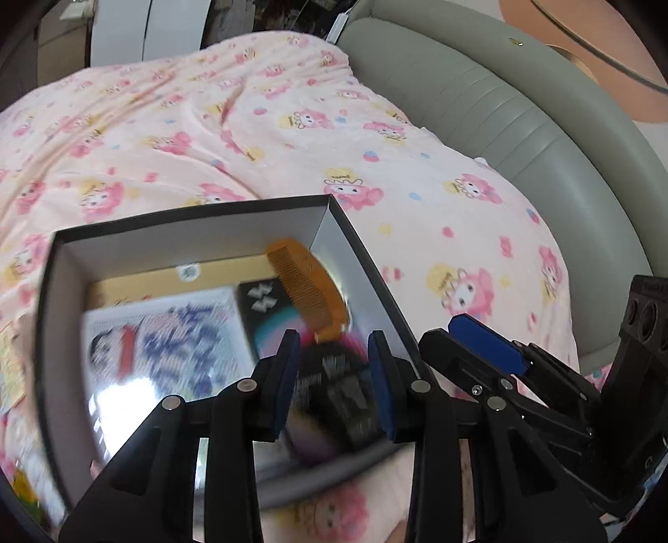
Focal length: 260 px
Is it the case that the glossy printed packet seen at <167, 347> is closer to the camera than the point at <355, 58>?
yes

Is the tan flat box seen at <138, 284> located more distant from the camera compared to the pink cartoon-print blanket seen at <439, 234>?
no

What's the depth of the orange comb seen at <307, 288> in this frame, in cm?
about 25.4 centimeters

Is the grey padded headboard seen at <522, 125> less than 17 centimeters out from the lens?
no

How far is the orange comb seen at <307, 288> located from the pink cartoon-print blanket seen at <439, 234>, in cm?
about 19.0 centimeters

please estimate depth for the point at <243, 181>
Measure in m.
about 0.335 meters

